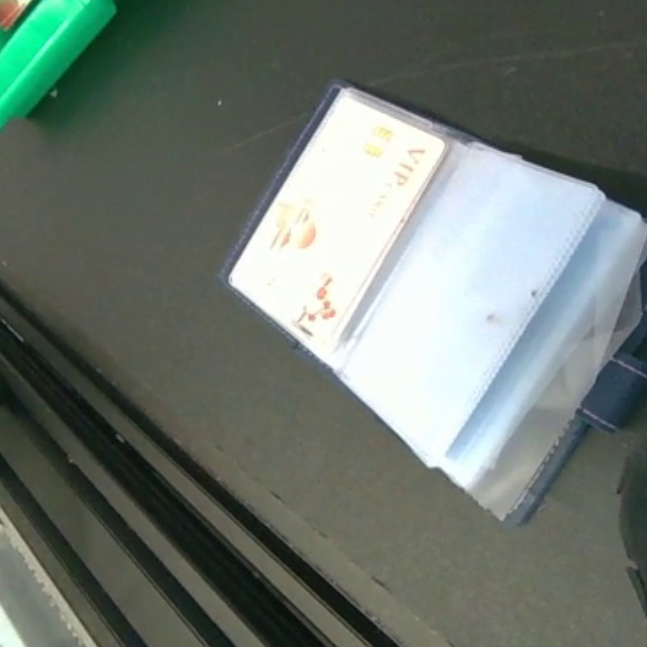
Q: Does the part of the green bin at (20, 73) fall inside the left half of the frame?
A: yes
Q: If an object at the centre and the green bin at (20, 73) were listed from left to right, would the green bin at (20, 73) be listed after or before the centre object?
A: before
